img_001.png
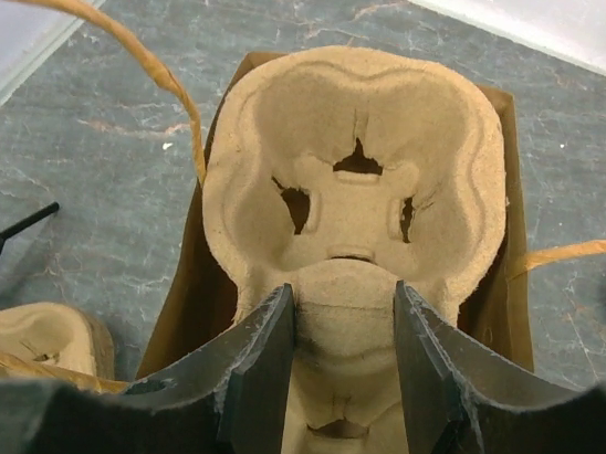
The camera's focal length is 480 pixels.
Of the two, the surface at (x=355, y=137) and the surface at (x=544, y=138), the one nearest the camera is the surface at (x=355, y=137).
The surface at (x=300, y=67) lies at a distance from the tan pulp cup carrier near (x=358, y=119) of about 3.1 centimeters.
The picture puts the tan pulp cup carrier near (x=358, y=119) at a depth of 19.5 centimeters.
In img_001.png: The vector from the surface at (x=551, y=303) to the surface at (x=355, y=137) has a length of 32.3 centimeters.
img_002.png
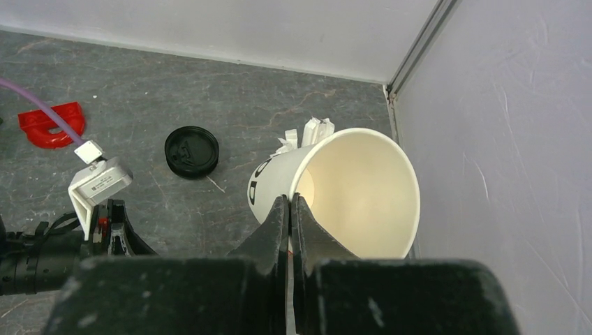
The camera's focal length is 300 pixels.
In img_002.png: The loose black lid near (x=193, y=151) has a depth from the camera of 54.5 centimeters.
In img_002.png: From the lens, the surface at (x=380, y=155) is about 17.4 centimeters away.
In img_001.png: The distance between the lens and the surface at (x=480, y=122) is 16.9 centimeters.
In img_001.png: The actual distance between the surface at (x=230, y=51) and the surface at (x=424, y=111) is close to 43.3 centimeters.
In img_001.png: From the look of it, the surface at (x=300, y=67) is 18.5 centimeters from the camera.
